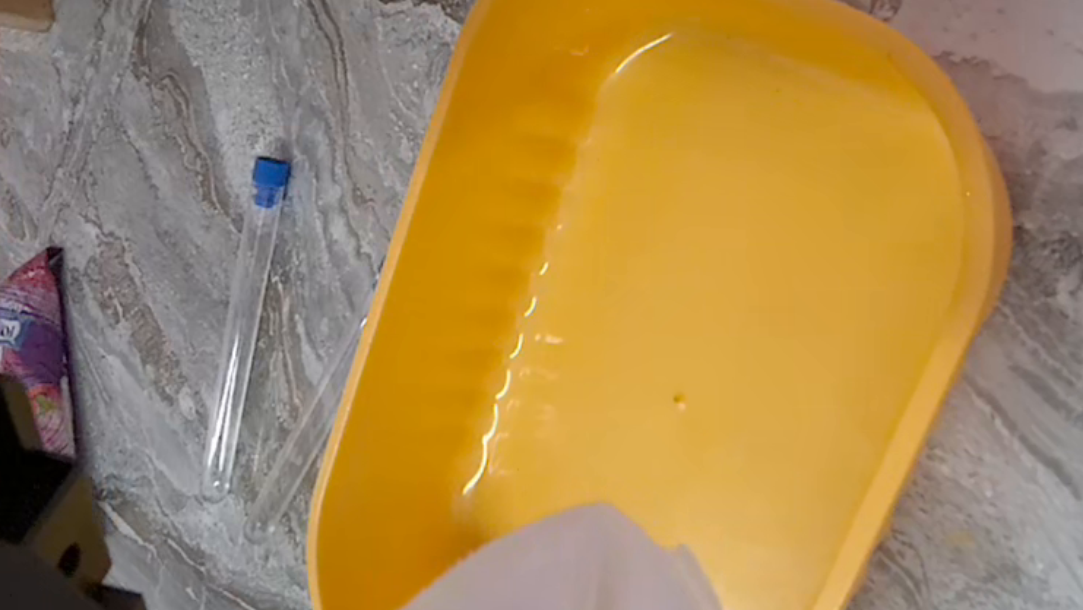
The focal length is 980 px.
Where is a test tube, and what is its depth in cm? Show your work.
Location: (265, 167)
Opposite edges: (212, 494), (273, 157)
Span in the image = sqrt((273 - 212)^2 + (494 - 157)^2) = 342 px
Real span ≈ 16.2 cm
Distance = focal length * real span / span in the image = 980 * 16.2 / 342 = 46.4 cm
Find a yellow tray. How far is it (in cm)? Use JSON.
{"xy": [703, 234], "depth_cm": 31.1}
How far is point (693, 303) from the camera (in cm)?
31.4
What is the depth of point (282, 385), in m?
0.456
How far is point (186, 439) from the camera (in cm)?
50.8
